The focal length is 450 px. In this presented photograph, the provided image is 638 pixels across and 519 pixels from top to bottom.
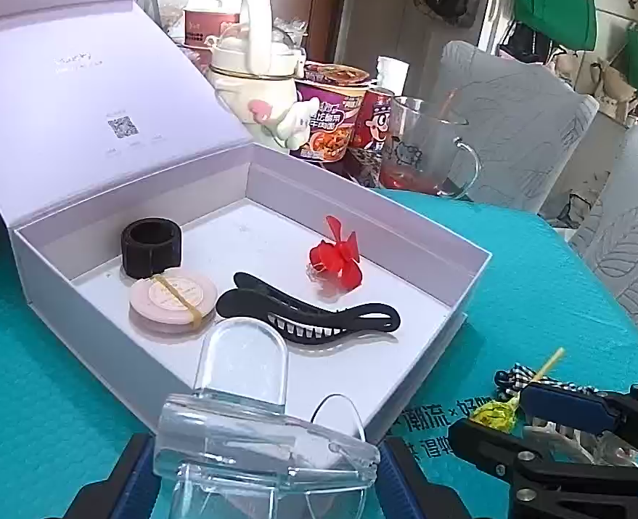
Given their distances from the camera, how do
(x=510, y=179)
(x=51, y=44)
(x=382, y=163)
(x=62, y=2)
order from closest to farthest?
1. (x=51, y=44)
2. (x=62, y=2)
3. (x=382, y=163)
4. (x=510, y=179)

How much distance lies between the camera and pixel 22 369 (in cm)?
20.3

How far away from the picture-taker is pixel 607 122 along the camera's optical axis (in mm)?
1897

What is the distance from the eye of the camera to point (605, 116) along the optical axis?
6.246 ft

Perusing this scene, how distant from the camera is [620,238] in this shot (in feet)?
1.629

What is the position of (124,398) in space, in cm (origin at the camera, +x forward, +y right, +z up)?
(20.0, -9.7, -6.8)

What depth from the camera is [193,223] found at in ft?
1.148

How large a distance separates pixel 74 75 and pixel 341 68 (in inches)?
15.10

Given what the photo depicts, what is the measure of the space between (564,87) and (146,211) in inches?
30.82

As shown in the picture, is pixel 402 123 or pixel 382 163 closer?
pixel 402 123

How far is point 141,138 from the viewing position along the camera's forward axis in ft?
0.991

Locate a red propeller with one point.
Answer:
(335, 261)

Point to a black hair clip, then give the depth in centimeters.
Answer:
[307,321], 25.4 centimeters

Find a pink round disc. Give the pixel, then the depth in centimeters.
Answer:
(172, 300), 25.1 centimeters

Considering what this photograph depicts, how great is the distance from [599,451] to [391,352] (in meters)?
0.147

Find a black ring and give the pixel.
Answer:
(151, 246)

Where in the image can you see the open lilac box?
[91,300]

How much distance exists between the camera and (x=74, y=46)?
30.6 centimetres

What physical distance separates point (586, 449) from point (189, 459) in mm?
229

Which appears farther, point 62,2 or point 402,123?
point 402,123

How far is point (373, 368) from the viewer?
25.8 cm

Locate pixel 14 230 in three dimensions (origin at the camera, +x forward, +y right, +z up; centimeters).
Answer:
(21.5, -17.4, 2.3)
